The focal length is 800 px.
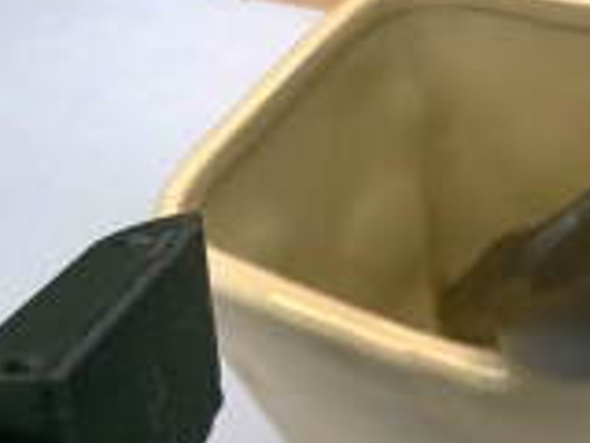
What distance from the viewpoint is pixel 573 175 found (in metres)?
0.172

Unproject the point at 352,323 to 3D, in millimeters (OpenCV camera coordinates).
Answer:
(8, 14, 109)

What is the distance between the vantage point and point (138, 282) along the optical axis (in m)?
0.087

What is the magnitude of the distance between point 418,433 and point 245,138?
0.199 feet

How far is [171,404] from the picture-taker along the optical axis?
9.1cm

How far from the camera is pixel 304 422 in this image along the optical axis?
0.493 feet

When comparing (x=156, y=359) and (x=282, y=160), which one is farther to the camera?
(x=282, y=160)

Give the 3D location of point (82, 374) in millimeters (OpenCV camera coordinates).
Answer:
(-18, 14, 75)

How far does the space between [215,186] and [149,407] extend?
0.209 feet

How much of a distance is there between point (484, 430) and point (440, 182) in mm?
98

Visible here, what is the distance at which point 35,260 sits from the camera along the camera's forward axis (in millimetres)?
320

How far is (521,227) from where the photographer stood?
0.192 meters

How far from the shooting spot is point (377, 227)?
18.9cm

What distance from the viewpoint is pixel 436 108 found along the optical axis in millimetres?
185

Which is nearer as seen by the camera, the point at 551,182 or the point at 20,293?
the point at 551,182

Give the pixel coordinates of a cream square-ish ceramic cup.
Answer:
[451,389]

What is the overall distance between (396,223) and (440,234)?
0.63 inches

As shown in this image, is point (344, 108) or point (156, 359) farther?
point (344, 108)
